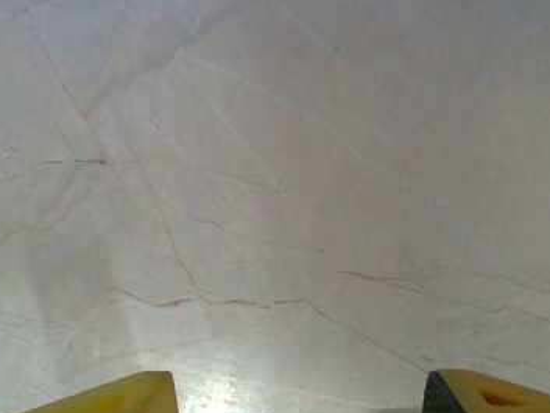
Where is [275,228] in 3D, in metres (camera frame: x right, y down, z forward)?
(0.000, 0.007, 0.199)

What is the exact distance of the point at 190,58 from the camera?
19.6cm

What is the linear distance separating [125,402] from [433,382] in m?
0.04

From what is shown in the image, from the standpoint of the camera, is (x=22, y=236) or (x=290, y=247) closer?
(x=290, y=247)

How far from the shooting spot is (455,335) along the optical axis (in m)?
0.19

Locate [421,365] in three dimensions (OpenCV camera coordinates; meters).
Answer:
(0.046, 0.050, 0.195)

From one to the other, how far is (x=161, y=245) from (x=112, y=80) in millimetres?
58

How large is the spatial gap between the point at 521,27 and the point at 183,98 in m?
0.11

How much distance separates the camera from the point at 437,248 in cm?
18.7

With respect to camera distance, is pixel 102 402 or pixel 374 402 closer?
pixel 102 402

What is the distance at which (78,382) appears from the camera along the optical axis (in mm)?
227

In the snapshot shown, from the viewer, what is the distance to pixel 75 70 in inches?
8.13

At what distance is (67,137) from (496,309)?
0.15m

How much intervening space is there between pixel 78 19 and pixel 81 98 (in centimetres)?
2.6

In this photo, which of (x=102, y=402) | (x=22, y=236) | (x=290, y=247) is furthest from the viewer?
(x=22, y=236)

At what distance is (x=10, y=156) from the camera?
218 millimetres

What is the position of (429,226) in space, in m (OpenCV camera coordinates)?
(0.047, 0.006, 0.187)

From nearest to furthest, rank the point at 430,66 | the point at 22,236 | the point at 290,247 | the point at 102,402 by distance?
1. the point at 102,402
2. the point at 430,66
3. the point at 290,247
4. the point at 22,236

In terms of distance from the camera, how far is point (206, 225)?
20.4 centimetres

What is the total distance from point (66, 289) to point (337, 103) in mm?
117

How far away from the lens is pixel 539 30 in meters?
0.17

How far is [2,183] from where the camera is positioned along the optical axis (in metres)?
0.22

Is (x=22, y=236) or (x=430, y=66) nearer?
(x=430, y=66)
